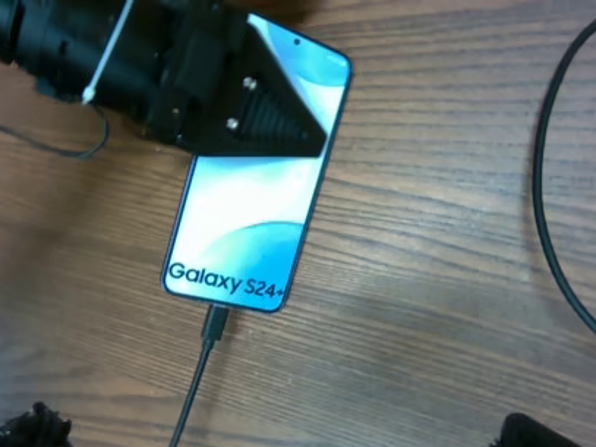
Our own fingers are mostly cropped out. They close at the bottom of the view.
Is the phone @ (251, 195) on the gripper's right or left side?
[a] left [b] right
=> [a]
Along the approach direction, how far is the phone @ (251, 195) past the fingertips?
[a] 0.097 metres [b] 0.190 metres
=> [b]
